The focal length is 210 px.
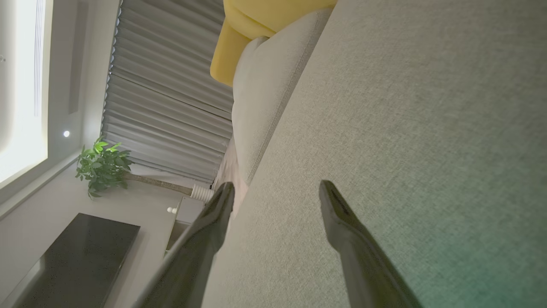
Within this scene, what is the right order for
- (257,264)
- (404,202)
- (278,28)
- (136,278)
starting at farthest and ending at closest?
(136,278) > (278,28) > (257,264) > (404,202)

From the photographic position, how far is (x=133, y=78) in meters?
3.21

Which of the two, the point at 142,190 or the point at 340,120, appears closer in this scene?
the point at 340,120

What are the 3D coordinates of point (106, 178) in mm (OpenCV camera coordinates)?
(-2402, 105, 2967)

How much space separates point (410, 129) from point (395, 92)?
0.04 m

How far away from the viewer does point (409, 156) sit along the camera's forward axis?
0.13 m

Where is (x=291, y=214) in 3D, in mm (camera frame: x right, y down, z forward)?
(19, 46, 228)

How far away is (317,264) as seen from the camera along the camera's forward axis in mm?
172

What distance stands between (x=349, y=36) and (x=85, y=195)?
149.06 inches

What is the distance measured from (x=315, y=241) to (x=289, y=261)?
42 millimetres

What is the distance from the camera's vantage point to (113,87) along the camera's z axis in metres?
3.22

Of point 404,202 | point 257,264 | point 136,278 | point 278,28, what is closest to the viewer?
point 404,202

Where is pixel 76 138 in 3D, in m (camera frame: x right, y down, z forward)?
(-3.305, -0.545, 3.424)

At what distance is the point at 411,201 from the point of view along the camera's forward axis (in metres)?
0.12

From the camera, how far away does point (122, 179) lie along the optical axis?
10.517 feet

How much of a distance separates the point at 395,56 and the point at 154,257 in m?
3.08

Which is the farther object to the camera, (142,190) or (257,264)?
(142,190)

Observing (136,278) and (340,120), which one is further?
(136,278)

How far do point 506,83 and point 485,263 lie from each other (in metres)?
0.09

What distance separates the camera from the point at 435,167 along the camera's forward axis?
115 millimetres

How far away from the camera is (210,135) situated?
3.82m

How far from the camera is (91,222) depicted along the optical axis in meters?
2.48

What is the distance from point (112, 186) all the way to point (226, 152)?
1818mm
